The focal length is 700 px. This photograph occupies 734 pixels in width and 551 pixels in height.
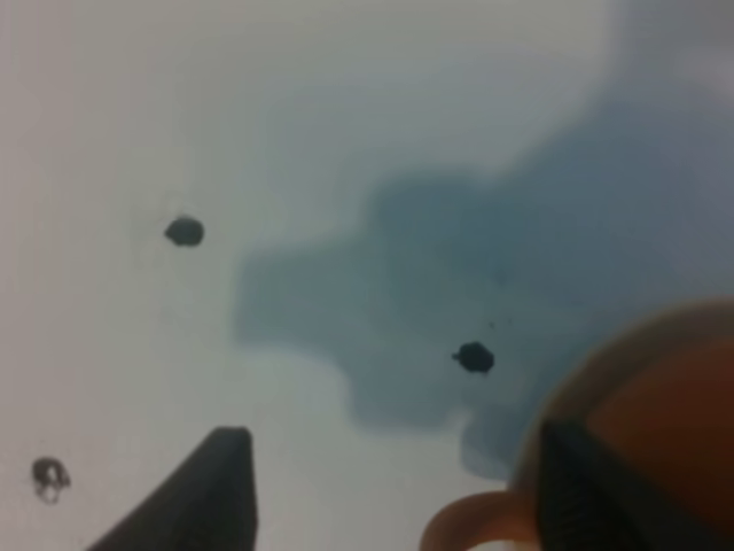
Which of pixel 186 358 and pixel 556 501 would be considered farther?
pixel 186 358

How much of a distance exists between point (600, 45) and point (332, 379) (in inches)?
3.98

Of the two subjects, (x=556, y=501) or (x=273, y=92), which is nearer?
(x=556, y=501)

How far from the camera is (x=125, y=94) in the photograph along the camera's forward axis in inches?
6.66

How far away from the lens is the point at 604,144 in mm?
165

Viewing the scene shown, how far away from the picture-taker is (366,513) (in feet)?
0.563

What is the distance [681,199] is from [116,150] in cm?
13.4

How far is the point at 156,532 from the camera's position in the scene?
0.305 feet

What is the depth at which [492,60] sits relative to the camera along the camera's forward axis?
6.51 inches

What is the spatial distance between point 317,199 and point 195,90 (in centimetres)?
3.9

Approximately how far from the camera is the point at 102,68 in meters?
0.169

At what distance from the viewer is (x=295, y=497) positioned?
0.172 m

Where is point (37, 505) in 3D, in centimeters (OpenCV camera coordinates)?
(-8.2, 5.7, 17.5)

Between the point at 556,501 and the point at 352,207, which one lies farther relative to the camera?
the point at 352,207

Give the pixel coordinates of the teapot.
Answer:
(665, 426)

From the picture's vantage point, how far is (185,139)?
0.169 metres

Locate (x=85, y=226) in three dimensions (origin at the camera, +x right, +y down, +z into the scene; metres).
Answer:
(-0.069, -0.012, 0.171)

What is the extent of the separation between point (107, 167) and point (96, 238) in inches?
0.69
